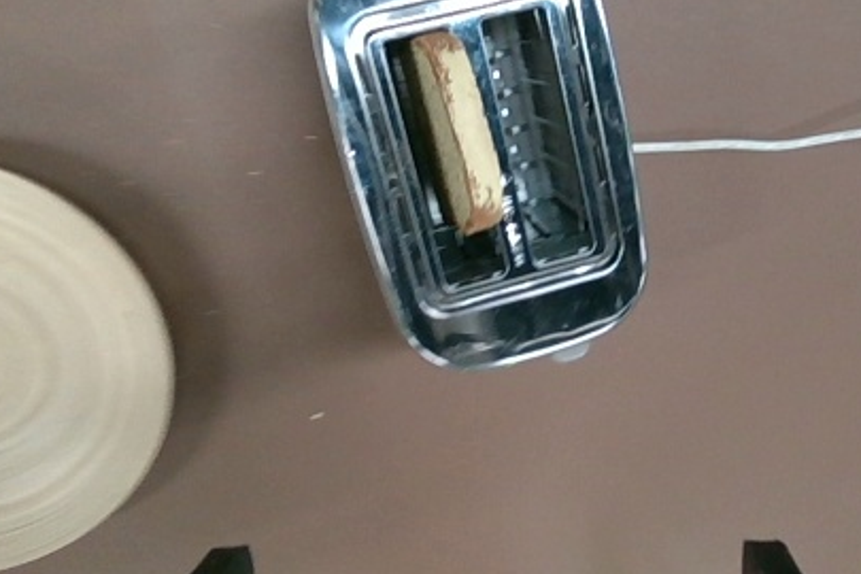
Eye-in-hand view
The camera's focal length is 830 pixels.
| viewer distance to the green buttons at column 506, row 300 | green buttons not visible |
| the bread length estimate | 4.3 in |
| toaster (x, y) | column 487, row 305 |
